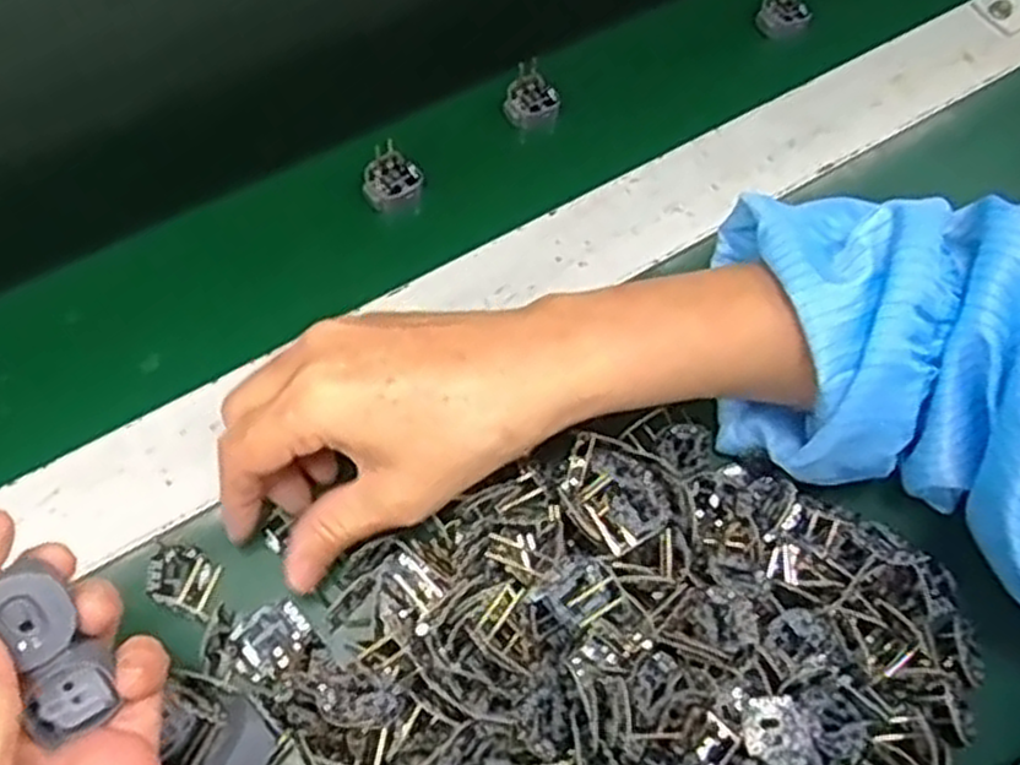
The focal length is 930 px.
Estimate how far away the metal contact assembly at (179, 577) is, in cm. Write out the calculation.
Opposite edges: (147, 566), (216, 590)
Real span ≈ 2.8 cm
Apparent span = √((216 - 147)² + (590 - 566)²) = 73 px
Distance = focal length × real span / apparent span = 930 × 2.8 / 73 = 35.7 cm
